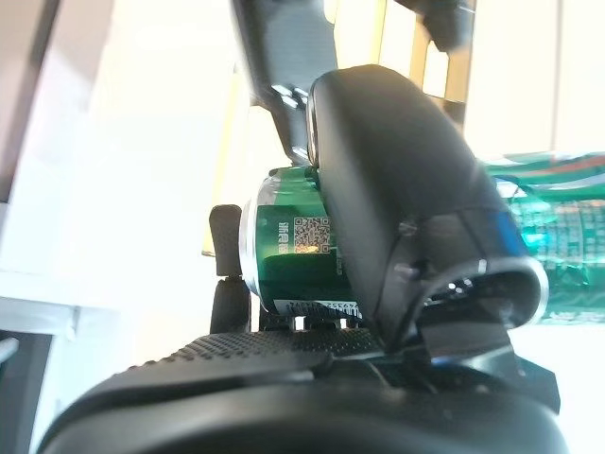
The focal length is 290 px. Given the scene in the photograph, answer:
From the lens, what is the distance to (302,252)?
0.083m

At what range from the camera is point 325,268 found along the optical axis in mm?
82

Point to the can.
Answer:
(294, 250)
